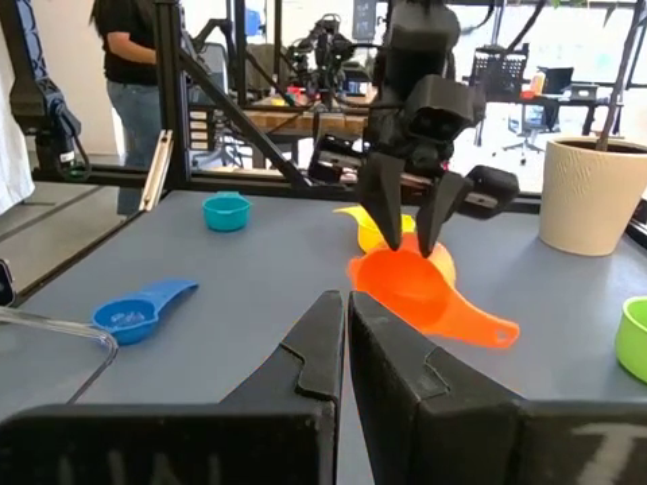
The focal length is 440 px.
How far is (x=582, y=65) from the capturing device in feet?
11.636

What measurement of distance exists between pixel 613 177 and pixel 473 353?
13.47 inches

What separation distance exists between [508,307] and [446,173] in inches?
7.07

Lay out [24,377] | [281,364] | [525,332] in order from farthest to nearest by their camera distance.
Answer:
[525,332]
[24,377]
[281,364]

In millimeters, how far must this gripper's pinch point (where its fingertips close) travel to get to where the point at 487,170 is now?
318

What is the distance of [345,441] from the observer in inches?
10.85

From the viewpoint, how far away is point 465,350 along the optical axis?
387 millimetres

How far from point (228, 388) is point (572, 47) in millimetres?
4099

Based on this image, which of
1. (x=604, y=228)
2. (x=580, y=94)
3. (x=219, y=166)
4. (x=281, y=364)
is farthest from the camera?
(x=580, y=94)

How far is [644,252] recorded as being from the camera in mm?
630

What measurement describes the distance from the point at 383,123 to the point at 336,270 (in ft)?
0.660

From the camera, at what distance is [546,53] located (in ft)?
11.611

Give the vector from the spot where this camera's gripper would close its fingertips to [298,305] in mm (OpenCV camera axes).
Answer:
(-33, 43, 338)

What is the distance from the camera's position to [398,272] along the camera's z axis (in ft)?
1.183

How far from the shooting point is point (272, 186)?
803 mm

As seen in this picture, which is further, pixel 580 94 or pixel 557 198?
pixel 580 94

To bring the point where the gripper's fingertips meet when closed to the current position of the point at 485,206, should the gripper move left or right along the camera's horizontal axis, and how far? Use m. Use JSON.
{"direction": "right", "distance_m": 0.138}

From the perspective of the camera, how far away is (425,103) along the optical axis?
350 mm

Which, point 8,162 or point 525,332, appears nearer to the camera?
point 525,332

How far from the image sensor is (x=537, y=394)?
0.338 meters

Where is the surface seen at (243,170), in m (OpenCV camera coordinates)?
(-0.157, -0.140, 0.869)

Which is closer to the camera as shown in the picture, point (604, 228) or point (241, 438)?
point (241, 438)

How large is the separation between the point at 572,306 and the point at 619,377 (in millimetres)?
121

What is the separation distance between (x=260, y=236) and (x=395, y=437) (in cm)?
55.0

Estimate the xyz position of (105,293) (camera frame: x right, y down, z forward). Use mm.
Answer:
(-224, 52, 451)

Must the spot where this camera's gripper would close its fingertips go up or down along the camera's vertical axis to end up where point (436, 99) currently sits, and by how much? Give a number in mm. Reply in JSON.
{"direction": "up", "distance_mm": 131}

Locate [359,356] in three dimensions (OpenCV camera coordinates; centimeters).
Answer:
(0.7, 2.4, 9.3)
